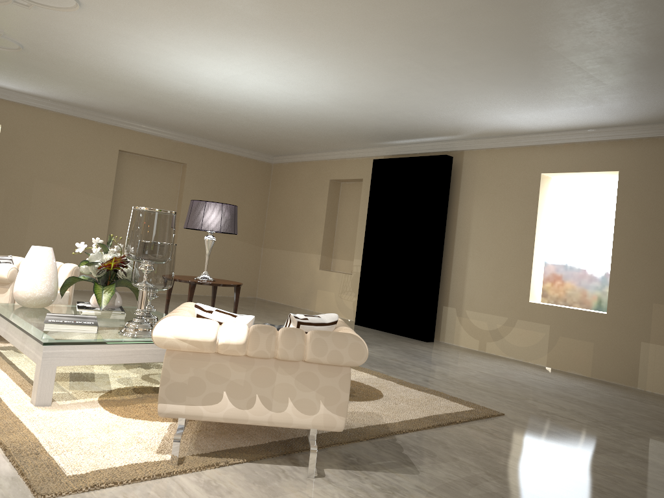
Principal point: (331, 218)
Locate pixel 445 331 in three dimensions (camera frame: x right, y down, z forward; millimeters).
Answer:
(1308, 1297, 6600)

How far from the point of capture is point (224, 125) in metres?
7.51

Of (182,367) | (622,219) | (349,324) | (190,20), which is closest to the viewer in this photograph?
(182,367)

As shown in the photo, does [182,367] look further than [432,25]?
No

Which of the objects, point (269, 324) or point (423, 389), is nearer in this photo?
point (269, 324)

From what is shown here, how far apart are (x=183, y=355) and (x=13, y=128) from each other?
6.03m

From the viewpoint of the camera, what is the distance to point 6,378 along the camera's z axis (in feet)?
9.97

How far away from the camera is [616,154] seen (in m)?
5.42

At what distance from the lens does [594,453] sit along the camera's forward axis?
2.96 meters

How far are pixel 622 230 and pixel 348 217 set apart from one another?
3.95 metres

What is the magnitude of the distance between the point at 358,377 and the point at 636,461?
181cm

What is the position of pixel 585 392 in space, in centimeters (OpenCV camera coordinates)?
(203, 139, 459)

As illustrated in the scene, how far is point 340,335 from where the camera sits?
7.57ft

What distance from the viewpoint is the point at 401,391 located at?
3.82m

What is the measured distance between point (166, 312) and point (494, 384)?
2811 millimetres

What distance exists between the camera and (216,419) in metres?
2.25

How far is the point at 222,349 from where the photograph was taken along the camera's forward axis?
7.31 feet

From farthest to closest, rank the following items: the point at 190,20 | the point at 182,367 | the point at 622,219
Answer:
the point at 622,219 → the point at 190,20 → the point at 182,367

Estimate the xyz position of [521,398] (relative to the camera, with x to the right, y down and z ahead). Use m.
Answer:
(1.34, 1.28, 4.09)

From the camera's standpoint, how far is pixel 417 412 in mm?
3318

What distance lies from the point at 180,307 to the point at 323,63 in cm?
269

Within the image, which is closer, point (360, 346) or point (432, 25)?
point (360, 346)

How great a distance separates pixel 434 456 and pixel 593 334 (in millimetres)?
3372
